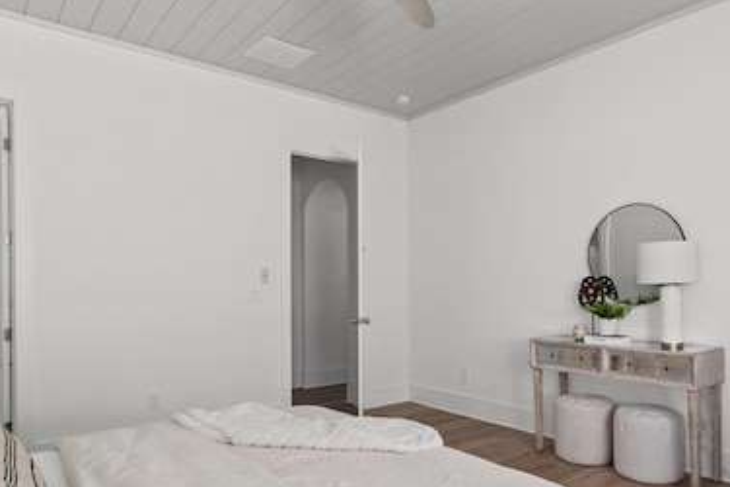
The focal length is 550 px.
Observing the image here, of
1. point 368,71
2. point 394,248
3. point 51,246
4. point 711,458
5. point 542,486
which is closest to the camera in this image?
point 542,486

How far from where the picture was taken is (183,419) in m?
2.32

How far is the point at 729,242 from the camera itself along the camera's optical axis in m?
2.96

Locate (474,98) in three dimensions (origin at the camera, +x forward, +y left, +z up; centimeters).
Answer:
(466, -94, 121)

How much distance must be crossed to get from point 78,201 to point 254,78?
1566 millimetres

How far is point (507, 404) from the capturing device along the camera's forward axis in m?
4.20

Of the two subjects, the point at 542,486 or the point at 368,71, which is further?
the point at 368,71

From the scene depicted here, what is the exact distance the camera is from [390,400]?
501cm

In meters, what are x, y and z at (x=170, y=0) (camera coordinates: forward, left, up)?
(3.32, 1.06, 1.34)

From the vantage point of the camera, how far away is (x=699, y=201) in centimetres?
311

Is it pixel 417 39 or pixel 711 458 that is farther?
pixel 417 39

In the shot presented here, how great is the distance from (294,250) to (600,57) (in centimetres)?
354

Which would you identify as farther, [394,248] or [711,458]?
[394,248]

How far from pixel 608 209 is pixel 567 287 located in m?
0.62

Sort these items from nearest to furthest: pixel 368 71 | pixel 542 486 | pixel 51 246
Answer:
1. pixel 542 486
2. pixel 51 246
3. pixel 368 71

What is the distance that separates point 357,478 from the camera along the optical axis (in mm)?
1666

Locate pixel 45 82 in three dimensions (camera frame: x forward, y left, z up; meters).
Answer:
(3.65, 1.92, 0.96)

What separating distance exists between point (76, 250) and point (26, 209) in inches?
13.7

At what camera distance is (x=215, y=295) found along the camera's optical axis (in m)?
4.13

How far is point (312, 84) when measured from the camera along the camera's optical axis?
179 inches

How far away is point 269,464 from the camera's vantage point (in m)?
1.84

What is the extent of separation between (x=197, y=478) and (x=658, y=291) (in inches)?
114

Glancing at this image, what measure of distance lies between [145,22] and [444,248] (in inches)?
109
